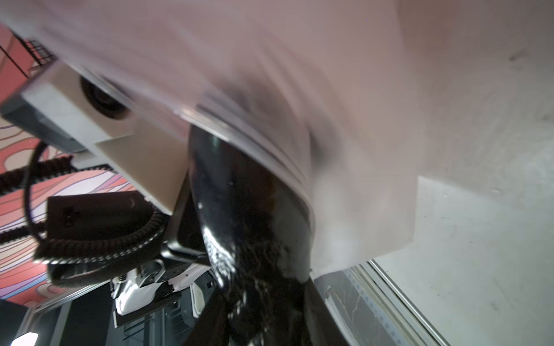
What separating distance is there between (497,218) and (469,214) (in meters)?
0.01

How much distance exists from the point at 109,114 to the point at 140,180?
0.04 metres

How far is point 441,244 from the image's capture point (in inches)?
6.90

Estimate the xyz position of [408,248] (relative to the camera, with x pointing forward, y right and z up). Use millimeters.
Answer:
(216, 157, -79)

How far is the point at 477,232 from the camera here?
0.469 ft

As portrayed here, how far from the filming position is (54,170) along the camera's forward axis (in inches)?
4.25

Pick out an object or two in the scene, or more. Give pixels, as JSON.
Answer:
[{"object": "bag", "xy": [359, 90]}]

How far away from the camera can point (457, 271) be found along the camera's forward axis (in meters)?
0.17

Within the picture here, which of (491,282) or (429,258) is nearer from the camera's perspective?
(491,282)

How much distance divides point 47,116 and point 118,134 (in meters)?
0.02

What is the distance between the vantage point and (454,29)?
112 mm

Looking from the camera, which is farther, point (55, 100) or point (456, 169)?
point (456, 169)

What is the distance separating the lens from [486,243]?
0.463 ft

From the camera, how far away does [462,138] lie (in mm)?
129

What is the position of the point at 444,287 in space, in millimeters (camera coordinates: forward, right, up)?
(191, 175, -105)

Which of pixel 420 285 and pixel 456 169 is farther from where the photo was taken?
pixel 420 285

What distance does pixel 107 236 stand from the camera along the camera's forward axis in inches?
5.80

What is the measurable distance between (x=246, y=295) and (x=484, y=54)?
0.538 feet
